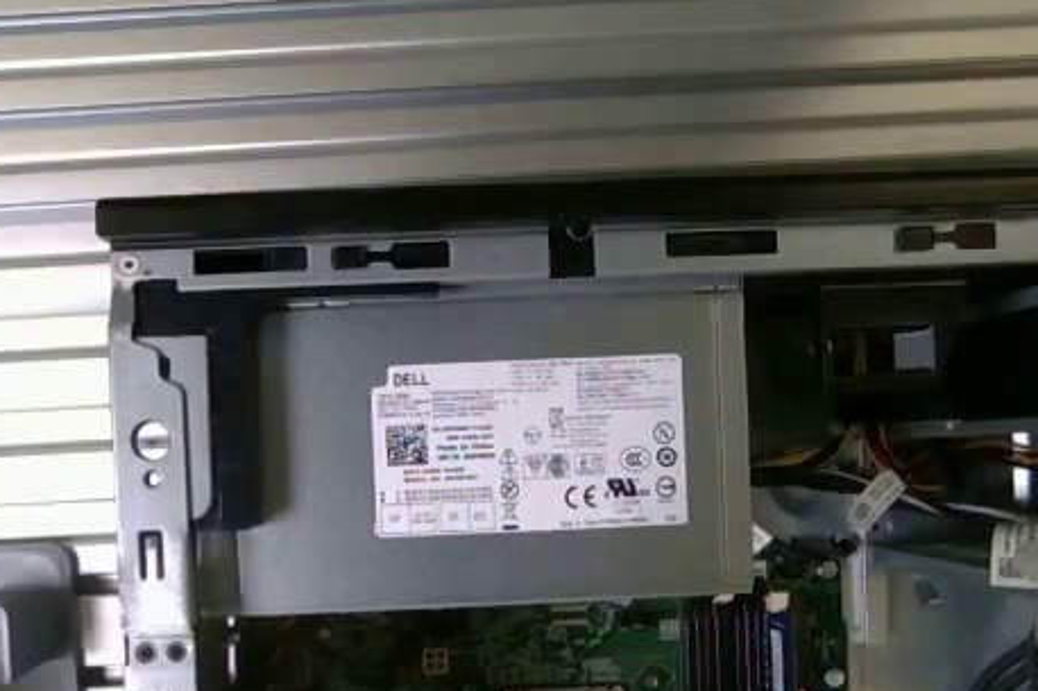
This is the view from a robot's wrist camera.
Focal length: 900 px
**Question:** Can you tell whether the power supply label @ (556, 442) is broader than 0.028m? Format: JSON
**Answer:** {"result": true}

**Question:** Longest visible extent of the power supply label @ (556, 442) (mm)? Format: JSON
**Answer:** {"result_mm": 77}

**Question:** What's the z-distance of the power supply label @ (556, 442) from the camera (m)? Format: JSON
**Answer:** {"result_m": 0.224}

